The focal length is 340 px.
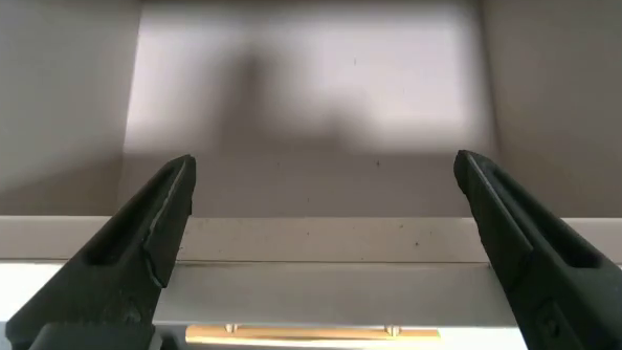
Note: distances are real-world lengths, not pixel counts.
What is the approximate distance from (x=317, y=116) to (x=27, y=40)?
207mm

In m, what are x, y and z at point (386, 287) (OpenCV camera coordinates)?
(0.026, 0.039, 0.120)

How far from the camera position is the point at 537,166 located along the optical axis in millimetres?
236

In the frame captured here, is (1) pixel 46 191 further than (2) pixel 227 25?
No

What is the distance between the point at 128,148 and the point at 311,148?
159 millimetres

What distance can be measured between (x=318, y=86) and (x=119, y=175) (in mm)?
187

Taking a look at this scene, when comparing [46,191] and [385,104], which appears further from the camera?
[385,104]

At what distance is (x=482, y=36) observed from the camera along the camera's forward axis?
0.311 m

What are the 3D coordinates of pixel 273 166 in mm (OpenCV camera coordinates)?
(-32, -8, 293)

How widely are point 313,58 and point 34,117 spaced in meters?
0.216

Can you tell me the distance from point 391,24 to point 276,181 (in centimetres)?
17.9

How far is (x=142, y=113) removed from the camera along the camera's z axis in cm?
30.2

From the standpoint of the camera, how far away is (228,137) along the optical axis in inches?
11.75

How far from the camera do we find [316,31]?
31.6 centimetres

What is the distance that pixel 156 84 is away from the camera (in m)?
0.307

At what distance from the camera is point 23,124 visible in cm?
19.8

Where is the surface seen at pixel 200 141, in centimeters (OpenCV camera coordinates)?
(-9.7, -2.9, 29.8)

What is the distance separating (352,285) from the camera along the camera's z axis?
0.121 m

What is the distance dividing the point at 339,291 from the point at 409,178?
187 millimetres

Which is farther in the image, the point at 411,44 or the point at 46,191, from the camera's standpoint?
the point at 411,44

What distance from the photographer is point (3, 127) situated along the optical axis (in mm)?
187
